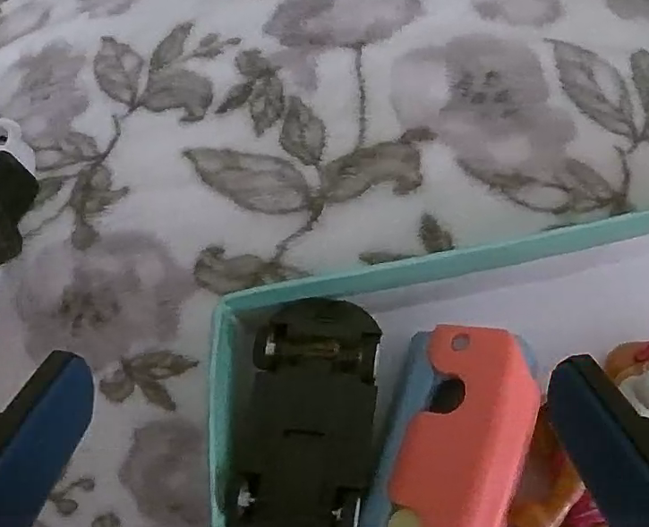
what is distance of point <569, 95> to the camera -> Estimated at 0.199m.
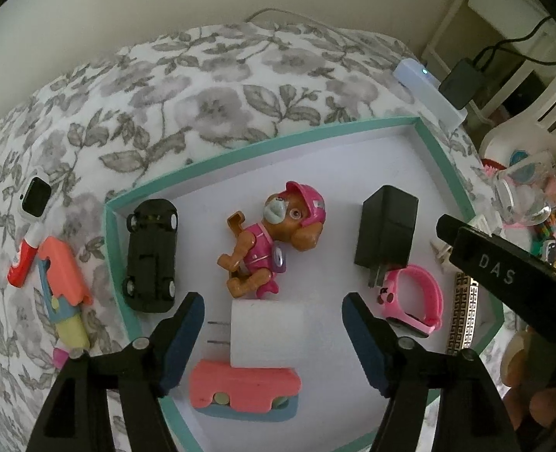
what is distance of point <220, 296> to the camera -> Estimated at 0.154m.
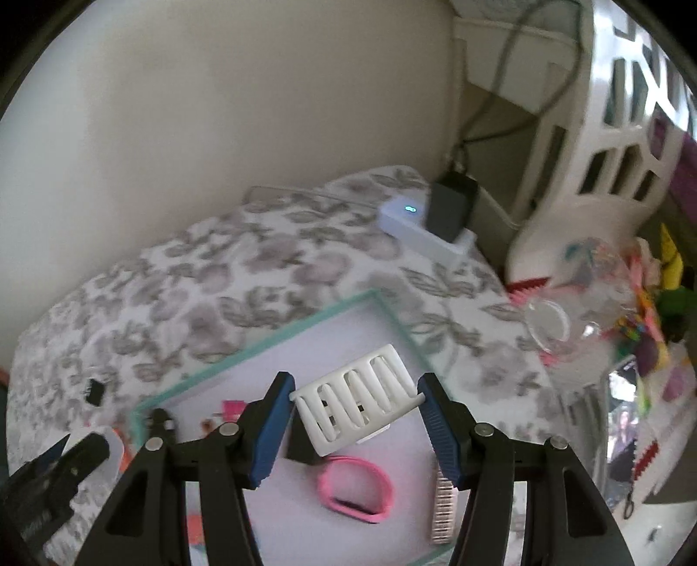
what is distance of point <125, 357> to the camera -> Estimated at 0.262m.
